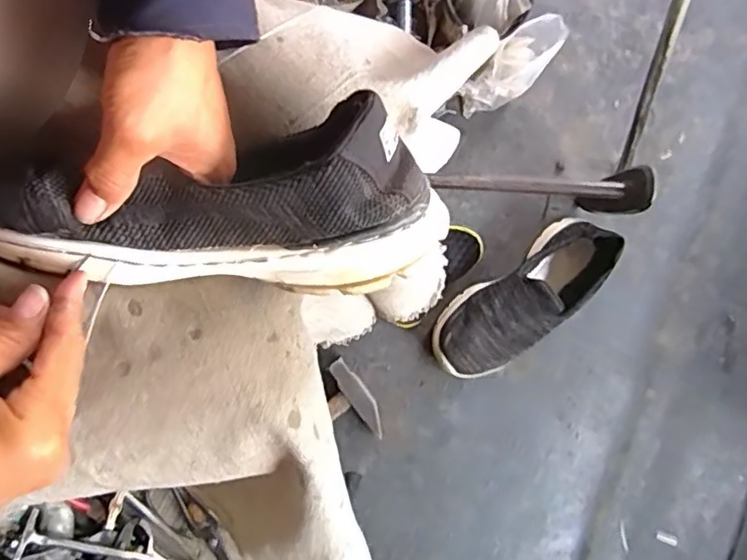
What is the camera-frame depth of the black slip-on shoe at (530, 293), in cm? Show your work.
Opposite edges: (437, 363), (612, 231)
Real span parallel to the image plane ≈ 27.7 cm
Span in pixels = √((612 − 437)² + (363 − 231)²) = 219 px
Focal length ≈ 590 px
Distance = focal length × real span ÷ span in pixels = 590 × 27.7 ÷ 219 = 74.6 cm
